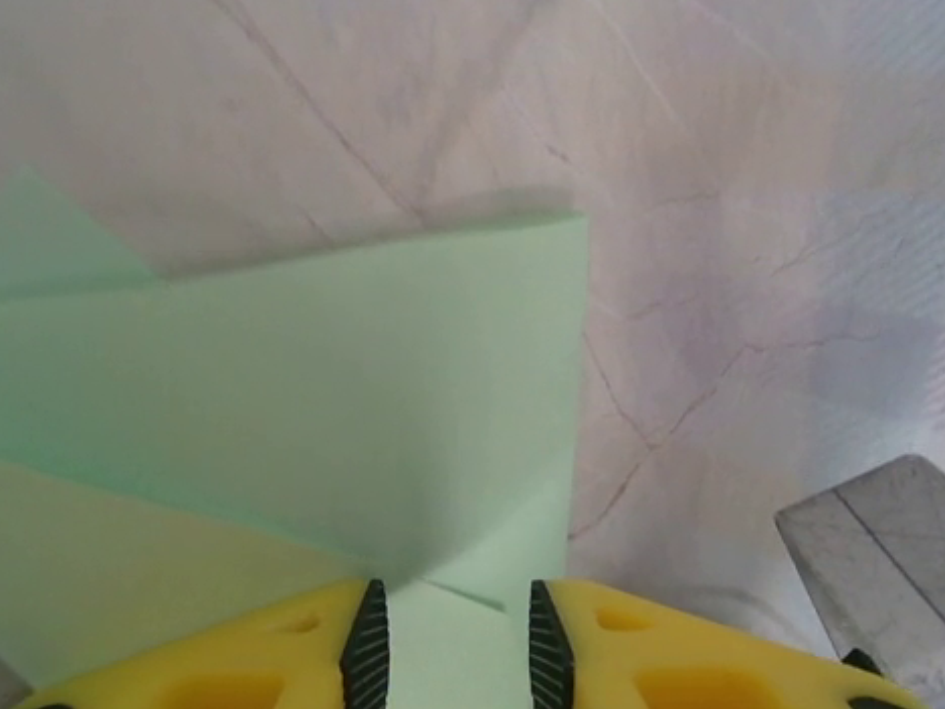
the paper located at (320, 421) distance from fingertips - 1 inch
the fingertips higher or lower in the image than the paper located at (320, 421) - lower
